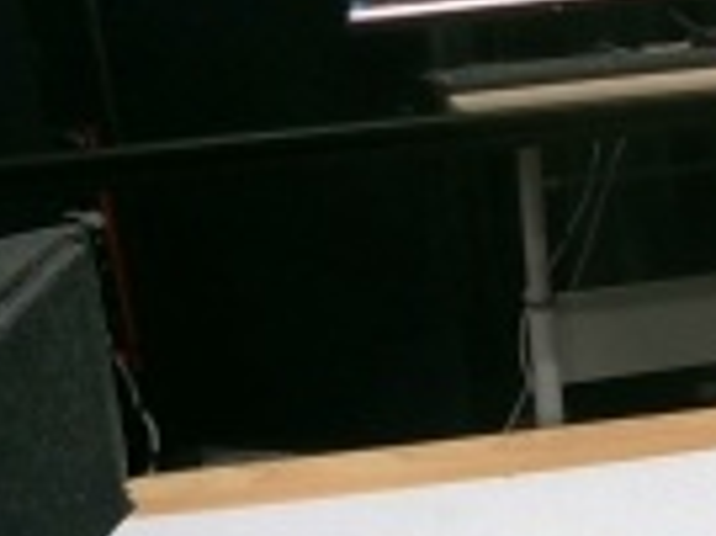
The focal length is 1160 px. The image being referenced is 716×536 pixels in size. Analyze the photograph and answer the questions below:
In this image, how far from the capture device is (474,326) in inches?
86.84

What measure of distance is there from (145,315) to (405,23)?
87.0 cm

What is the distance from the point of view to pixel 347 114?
6.958ft

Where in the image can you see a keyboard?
(591,61)

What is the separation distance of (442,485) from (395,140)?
77.5 centimetres

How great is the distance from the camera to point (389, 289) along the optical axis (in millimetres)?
2180

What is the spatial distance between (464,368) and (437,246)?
23.8 centimetres

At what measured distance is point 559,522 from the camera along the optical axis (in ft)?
1.481

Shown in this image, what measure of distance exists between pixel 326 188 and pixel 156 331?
464 millimetres

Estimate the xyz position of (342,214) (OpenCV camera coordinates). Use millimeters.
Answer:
(-20, -96, 2179)

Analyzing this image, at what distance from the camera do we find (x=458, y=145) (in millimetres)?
1252

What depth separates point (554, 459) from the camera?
0.544 metres

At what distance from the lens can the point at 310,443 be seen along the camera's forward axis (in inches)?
91.04

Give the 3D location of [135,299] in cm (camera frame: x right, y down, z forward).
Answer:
(-41.7, 6.5, 233.9)

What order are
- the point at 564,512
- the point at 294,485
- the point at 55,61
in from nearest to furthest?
1. the point at 564,512
2. the point at 294,485
3. the point at 55,61

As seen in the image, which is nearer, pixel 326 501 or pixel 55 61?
pixel 326 501

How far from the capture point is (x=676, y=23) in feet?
6.109

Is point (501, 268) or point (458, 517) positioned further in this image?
point (501, 268)
